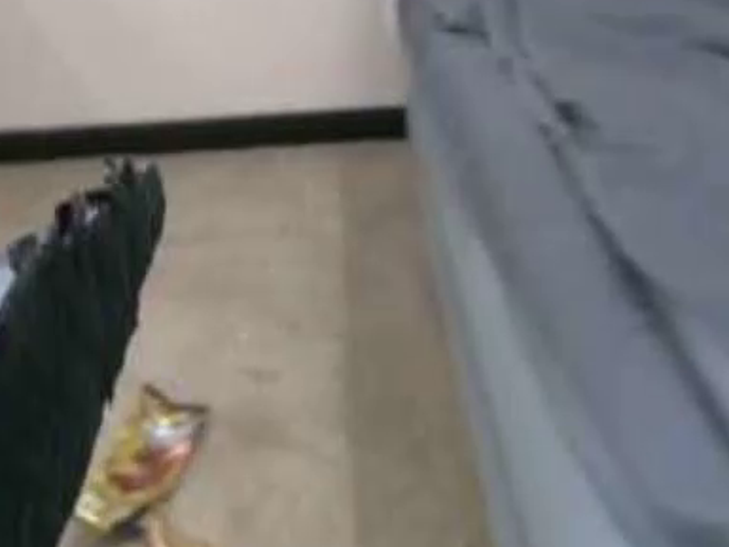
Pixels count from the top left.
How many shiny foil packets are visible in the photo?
One packet
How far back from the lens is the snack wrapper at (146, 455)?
97.9 cm
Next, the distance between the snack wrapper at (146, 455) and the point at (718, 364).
70.4 cm
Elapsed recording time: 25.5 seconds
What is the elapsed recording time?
The elapsed recording time is 25.5 seconds.
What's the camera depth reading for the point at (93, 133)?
172.7 cm
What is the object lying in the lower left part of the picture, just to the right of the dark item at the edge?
It is a shiny yellow and red snack wrapper.
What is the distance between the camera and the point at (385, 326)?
119.9 cm
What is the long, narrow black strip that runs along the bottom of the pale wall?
A baseboard
